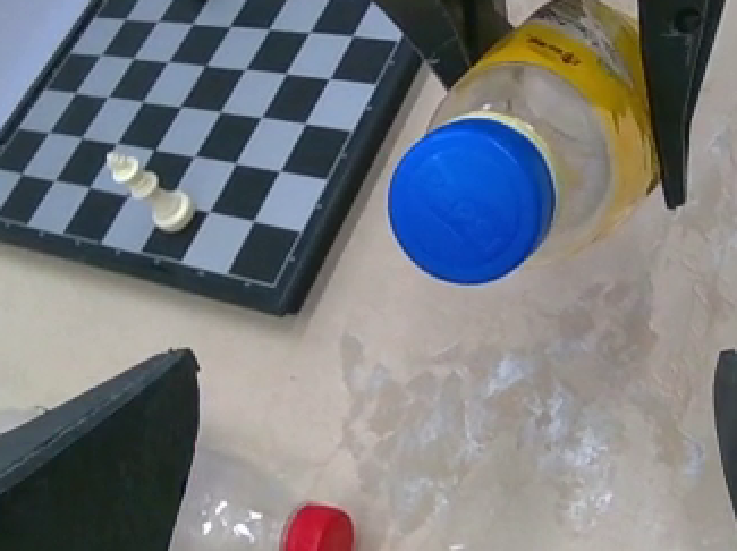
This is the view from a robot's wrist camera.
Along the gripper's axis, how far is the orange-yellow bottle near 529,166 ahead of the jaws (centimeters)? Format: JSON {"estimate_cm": 4.0}
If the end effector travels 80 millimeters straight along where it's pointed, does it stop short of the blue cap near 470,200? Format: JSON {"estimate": false}
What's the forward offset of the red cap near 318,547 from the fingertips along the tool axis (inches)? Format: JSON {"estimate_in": 2.9}
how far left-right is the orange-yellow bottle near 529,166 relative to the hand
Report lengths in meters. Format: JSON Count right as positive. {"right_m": 0.014}
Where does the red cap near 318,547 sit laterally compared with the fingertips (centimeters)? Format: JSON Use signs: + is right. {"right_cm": -7.1}
